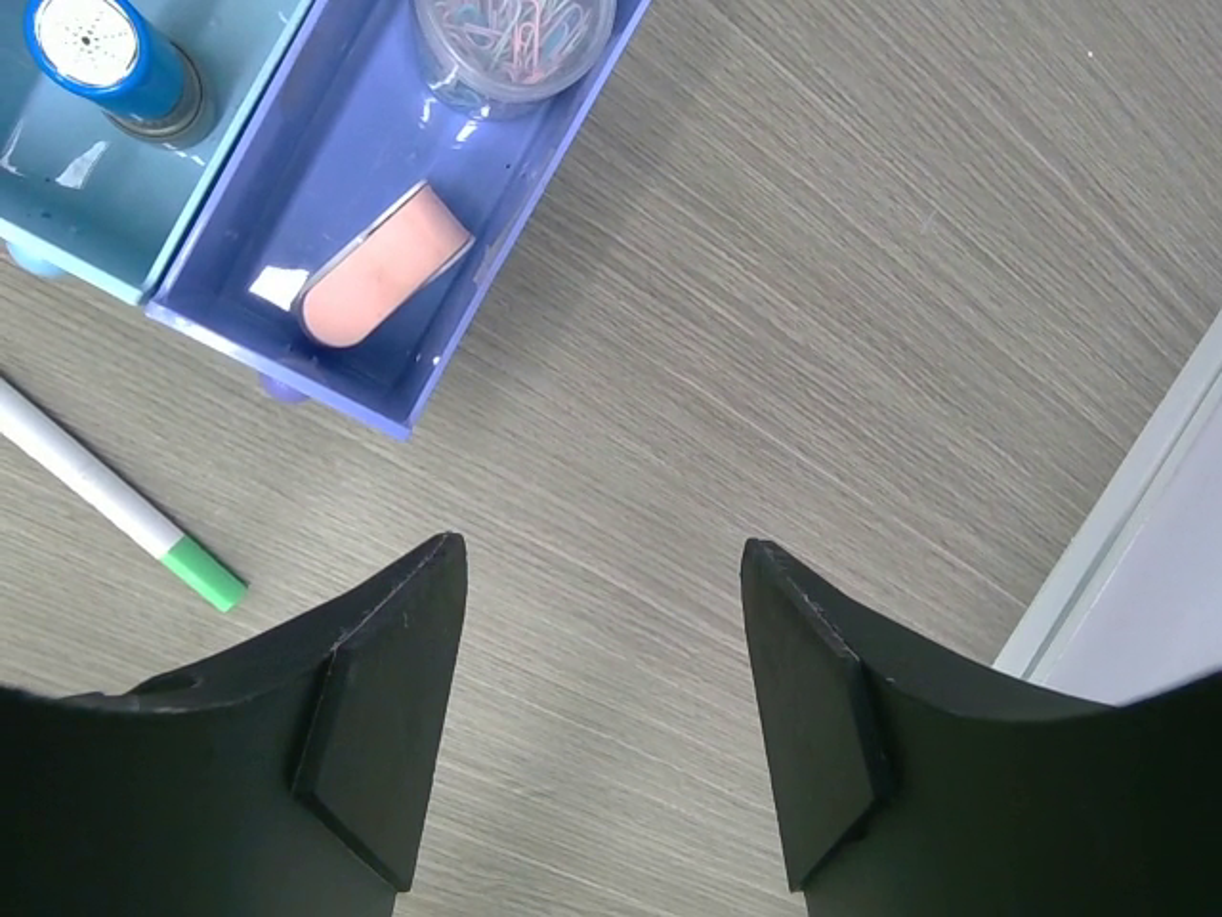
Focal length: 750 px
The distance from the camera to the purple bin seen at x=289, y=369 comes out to 20.3 centimetres.
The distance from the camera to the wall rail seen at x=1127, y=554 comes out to 41.7 centimetres.
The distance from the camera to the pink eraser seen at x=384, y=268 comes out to 24.0 centimetres.
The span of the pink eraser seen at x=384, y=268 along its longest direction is 6.2 centimetres.
